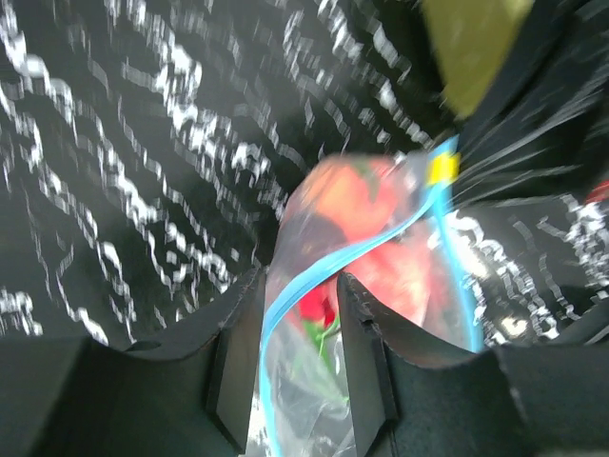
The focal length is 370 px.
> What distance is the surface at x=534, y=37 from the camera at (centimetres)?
15.1 cm
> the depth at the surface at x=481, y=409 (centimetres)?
4.1 cm
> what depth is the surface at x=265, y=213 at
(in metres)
0.425 m
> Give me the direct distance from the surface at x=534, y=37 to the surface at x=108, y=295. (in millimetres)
421 mm
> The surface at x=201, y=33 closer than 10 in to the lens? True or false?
False
